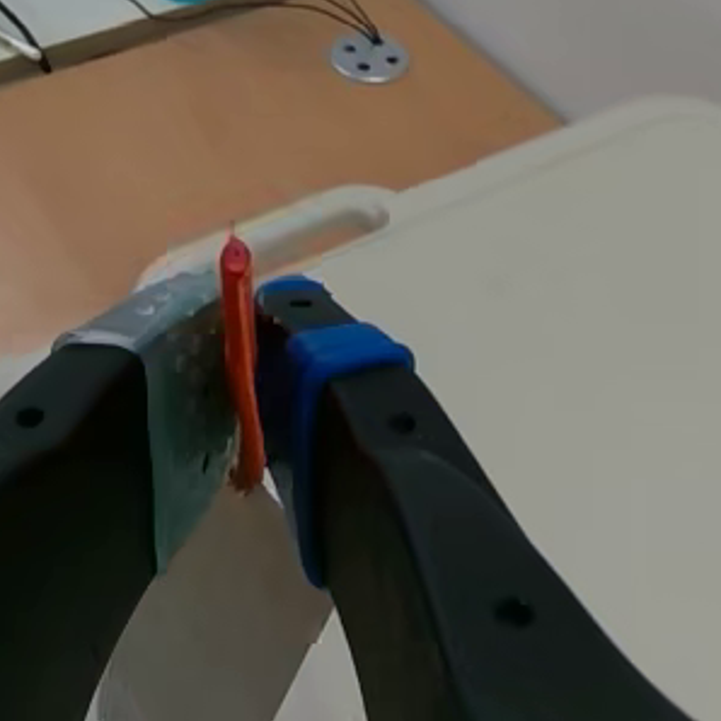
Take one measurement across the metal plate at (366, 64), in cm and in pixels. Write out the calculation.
True span ~ 7.0 cm
Edge pixels: (332, 59), (407, 59)
Span in the image = 407 - 332 = 75 px
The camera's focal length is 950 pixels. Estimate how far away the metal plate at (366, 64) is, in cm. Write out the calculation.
Distance from the camera = focal length * true span / span in the image = 950 * 7.0 / 75 = 88.7 cm
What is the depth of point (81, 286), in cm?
68.6
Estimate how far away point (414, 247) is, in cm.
43.7
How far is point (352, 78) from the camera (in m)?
0.86
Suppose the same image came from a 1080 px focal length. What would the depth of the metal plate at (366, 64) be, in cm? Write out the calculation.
Distance from the camera = focal length * true span / span in the image = 1080 * 7.0 / 75 = 100.8 cm
